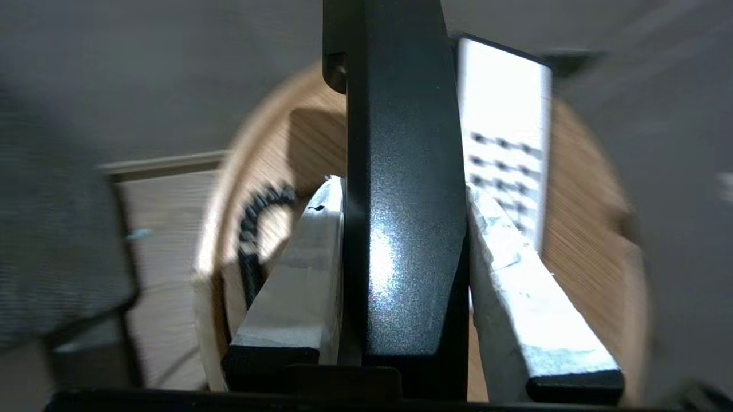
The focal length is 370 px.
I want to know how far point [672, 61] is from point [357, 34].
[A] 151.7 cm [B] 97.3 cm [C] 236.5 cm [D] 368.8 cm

B

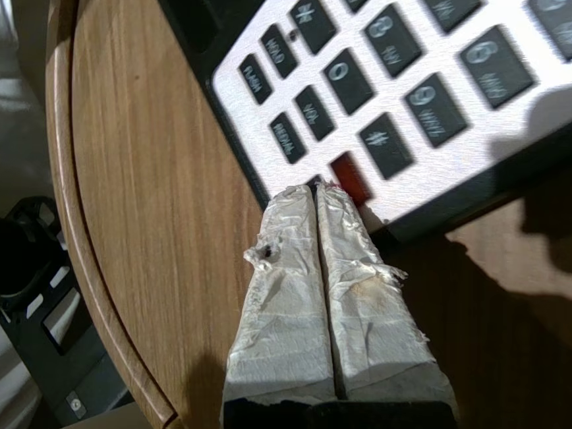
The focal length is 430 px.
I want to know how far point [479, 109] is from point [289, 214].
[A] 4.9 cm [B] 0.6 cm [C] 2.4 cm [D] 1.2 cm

A

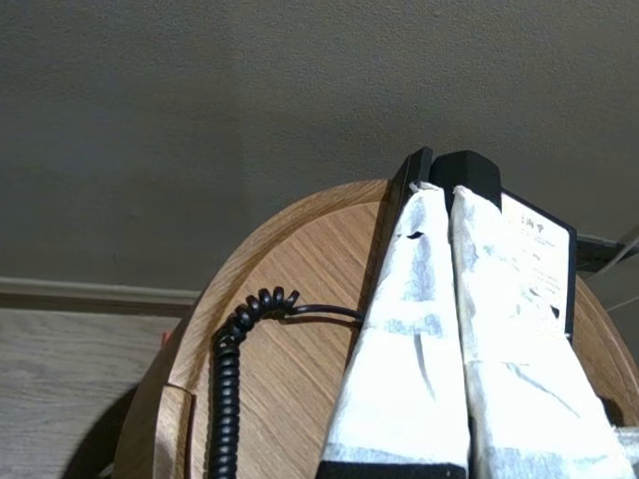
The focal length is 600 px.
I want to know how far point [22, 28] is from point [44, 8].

2.6 cm.

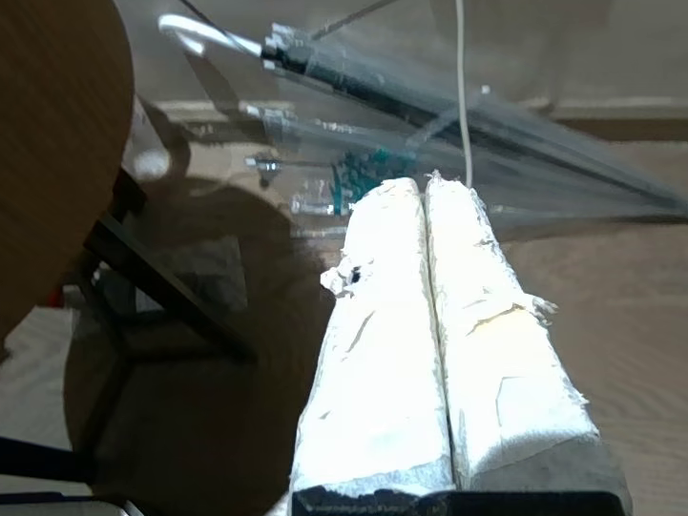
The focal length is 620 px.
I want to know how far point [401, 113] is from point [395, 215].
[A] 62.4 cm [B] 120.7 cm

A

